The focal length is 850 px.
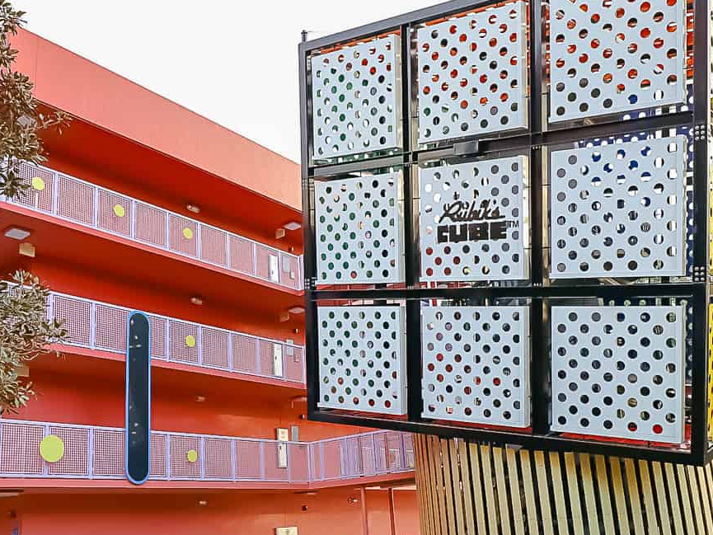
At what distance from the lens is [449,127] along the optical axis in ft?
36.5

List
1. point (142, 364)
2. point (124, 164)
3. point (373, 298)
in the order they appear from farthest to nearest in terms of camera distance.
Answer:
point (124, 164) → point (142, 364) → point (373, 298)

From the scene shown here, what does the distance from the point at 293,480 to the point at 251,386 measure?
2.74m

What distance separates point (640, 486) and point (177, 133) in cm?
1345

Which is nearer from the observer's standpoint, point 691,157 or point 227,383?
point 691,157

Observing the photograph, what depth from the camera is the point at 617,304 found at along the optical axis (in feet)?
32.3

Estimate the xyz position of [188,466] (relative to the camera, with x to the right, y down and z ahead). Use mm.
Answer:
(-3554, 4221, 17683)

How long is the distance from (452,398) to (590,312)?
83.4 inches

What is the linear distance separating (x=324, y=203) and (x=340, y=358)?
7.19 ft

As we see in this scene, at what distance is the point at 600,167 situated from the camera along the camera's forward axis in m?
10.0

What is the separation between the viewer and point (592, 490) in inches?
455

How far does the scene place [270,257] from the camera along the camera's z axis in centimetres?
2201

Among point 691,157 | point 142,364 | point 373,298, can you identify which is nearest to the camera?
point 691,157

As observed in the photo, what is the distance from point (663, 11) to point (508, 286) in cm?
352

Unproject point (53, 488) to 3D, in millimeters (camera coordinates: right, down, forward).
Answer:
(-5724, 4168, 15692)

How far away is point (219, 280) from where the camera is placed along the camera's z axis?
2078cm

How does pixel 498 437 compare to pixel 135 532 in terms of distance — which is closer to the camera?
pixel 498 437

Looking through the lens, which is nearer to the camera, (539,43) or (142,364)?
(539,43)

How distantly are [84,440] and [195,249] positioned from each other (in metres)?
5.51

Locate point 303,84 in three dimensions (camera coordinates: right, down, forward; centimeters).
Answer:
(-77, -262, 1262)

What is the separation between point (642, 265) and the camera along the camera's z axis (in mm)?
9708

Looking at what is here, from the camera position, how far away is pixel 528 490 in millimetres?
11865

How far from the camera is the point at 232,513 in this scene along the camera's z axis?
2030cm
